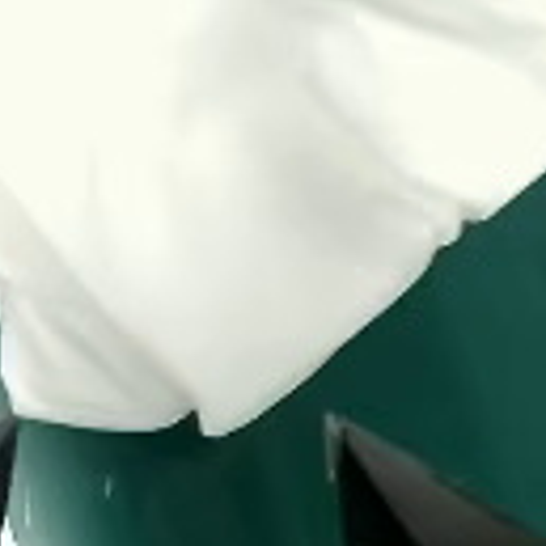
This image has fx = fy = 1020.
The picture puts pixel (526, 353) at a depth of 36.9 cm.
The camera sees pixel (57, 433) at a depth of 34.0 cm.
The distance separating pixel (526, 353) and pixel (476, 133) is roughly 8.0 cm.
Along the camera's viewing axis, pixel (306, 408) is 35.5 cm out.
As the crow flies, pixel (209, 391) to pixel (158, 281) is 4.1 cm.
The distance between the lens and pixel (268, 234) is 34.9 cm.
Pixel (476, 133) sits 36.8 cm from the camera.
